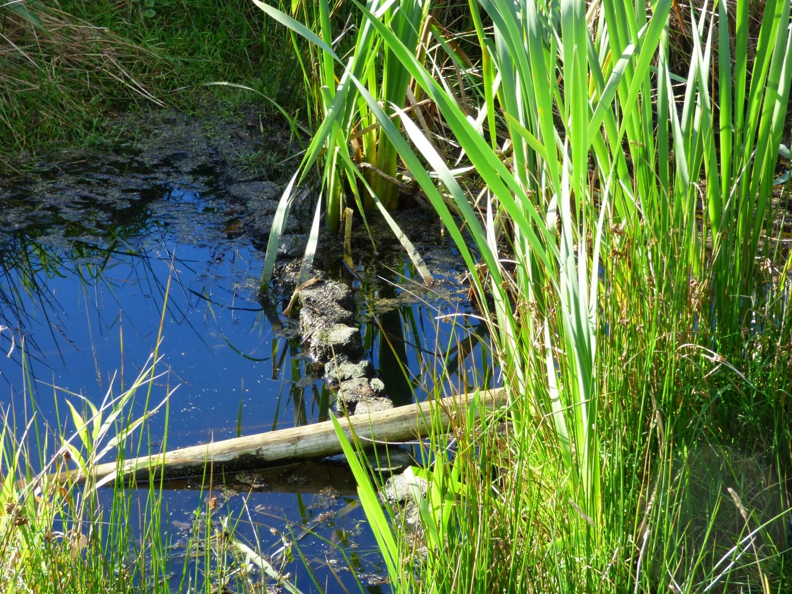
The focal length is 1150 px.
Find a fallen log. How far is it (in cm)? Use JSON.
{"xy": [297, 439], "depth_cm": 322.8}
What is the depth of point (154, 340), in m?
3.819
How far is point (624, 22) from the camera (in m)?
2.555
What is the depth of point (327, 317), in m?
3.916
